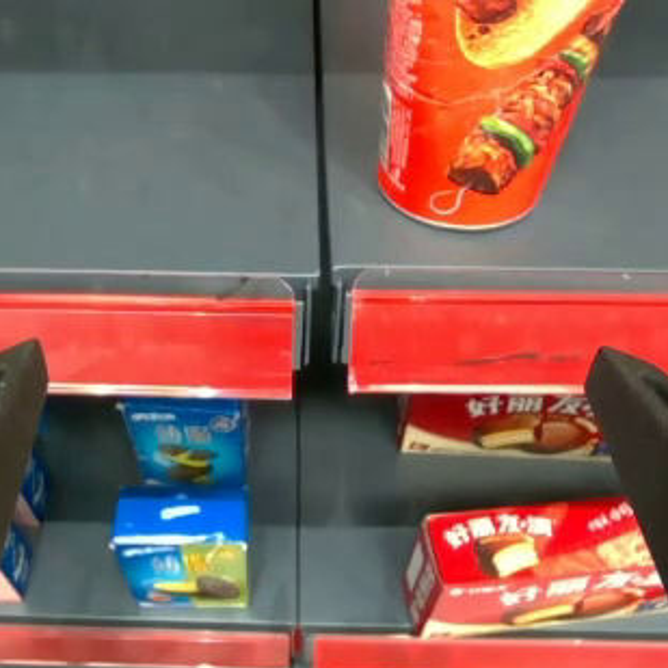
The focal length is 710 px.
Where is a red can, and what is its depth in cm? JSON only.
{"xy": [481, 109], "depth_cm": 22.7}
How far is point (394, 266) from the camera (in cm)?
25.3
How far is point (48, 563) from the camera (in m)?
0.59
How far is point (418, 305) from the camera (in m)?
0.25
